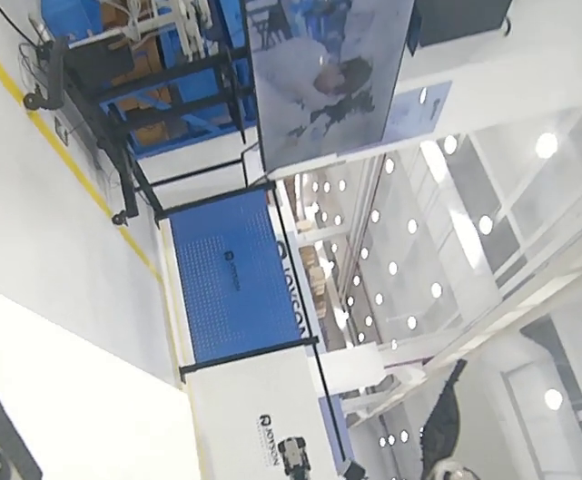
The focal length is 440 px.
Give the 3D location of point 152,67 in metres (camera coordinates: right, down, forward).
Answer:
(-0.799, -0.983, 2.646)

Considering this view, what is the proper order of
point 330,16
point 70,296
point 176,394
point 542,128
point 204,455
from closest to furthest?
point 176,394
point 70,296
point 330,16
point 204,455
point 542,128

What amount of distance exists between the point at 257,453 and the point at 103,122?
251.6 centimetres

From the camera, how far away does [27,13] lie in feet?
7.327

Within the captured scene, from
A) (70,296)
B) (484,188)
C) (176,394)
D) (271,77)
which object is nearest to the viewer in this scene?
(176,394)

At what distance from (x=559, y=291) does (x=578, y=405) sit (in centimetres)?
127.0

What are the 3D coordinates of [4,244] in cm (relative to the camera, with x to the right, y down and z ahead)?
(-97.4, -0.4, 138.6)

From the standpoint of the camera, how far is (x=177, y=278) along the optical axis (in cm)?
384.9

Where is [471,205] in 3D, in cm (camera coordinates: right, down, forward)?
(216.0, -38.5, 576.4)

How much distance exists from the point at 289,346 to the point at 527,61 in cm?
269.7

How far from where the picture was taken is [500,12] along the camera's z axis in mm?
3546

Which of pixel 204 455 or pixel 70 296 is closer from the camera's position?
pixel 70 296

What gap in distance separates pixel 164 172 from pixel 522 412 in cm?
507.5

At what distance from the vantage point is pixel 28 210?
164.1cm

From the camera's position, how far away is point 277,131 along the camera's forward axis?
2.781m

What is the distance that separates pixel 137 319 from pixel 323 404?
1.654 metres

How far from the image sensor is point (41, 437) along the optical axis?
13.13 inches

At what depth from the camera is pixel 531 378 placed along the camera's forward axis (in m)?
5.361

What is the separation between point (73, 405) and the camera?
415 millimetres

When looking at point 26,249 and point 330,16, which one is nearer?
point 26,249

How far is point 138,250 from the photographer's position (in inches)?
122.32

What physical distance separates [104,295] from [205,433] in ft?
5.463

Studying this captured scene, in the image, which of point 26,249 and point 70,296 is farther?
point 70,296
